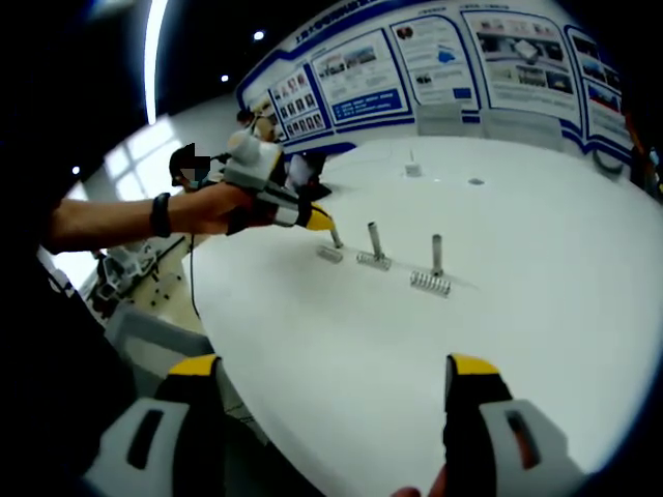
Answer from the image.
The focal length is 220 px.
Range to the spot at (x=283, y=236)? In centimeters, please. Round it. 47 cm, roughly.
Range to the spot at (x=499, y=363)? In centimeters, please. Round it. Somewhere near 14 cm.
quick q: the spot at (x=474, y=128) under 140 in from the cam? yes
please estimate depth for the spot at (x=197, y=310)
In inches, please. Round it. I'd say 14 in.
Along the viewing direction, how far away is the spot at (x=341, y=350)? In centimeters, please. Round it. The spot at (x=341, y=350) sits about 22 cm away.
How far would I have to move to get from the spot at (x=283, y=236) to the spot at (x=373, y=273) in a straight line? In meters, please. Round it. It comes to 0.25 m.
